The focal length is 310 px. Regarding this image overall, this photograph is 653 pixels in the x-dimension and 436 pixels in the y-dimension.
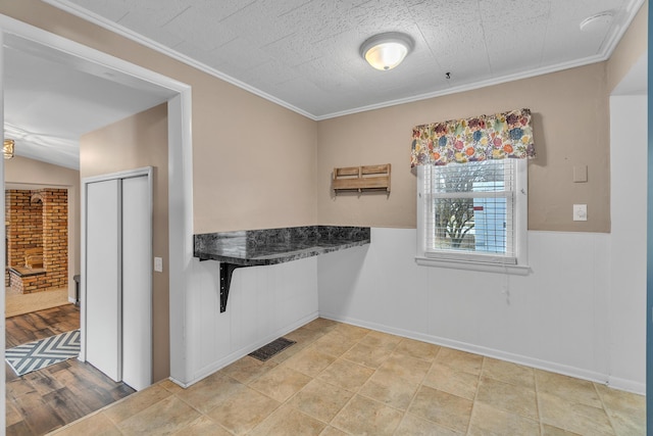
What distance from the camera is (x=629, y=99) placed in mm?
2143

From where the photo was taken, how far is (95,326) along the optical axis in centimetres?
331

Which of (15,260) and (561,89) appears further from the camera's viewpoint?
(15,260)

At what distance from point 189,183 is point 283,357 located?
1.63 metres

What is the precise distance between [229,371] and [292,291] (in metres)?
1.03

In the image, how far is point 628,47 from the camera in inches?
72.5

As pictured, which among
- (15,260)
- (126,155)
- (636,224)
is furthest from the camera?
(15,260)

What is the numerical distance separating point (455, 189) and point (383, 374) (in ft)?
5.49

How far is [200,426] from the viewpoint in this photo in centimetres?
185

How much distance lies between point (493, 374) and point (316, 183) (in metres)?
2.47

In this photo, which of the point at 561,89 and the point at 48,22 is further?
the point at 561,89

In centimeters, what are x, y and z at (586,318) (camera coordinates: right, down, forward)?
(192, 74, 232)

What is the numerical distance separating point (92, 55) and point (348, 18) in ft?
4.75

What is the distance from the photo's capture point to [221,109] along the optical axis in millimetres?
2555

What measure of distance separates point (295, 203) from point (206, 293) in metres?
1.33

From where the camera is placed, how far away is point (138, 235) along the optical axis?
2816 mm

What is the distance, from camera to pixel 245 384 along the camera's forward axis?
2289 millimetres

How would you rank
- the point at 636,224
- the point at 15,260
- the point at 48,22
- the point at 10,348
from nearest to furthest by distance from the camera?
the point at 48,22 < the point at 636,224 < the point at 10,348 < the point at 15,260

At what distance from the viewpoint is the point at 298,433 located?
5.90 feet

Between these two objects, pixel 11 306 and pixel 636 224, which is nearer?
pixel 636 224

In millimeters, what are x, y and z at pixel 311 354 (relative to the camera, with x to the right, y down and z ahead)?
(-129, 1192, 2744)

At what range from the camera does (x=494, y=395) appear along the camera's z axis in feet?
6.99

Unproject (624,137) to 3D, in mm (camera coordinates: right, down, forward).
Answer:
(2047, -553, 2158)
